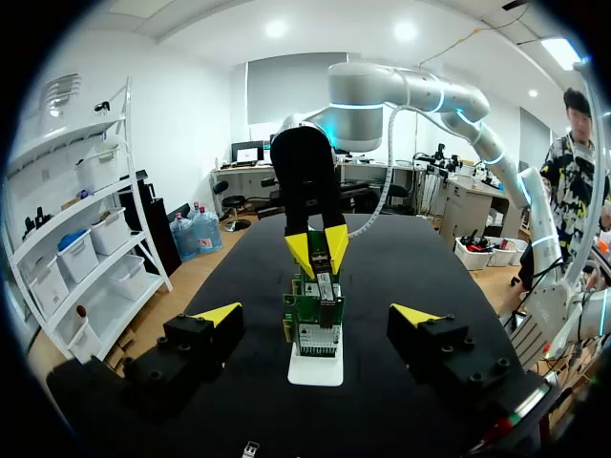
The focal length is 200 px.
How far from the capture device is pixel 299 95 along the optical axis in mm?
2532

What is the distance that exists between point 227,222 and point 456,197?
281.5 cm

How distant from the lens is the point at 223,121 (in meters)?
2.598

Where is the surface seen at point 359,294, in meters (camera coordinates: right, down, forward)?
(0.093, 0.128, 0.401)

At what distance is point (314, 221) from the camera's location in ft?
2.453

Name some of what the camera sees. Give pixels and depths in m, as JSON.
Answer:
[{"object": "stand", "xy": [315, 370], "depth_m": 0.247}, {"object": "silver gripped optical module", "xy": [326, 284], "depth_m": 0.200}]

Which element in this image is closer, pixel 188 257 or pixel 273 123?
pixel 188 257

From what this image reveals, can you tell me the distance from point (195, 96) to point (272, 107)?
1246 mm

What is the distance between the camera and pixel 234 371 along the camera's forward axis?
0.781 feet

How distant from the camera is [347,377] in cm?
23.7

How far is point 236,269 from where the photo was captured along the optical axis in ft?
1.586

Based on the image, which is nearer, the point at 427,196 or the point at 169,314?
the point at 169,314

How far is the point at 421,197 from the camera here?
2569mm

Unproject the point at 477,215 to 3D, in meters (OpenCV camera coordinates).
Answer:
(1.640, -0.183, 1.528)

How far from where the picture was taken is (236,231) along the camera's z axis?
2395 mm

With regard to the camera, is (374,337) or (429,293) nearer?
(374,337)

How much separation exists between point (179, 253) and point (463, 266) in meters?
2.240

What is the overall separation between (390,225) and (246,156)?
2.754 m
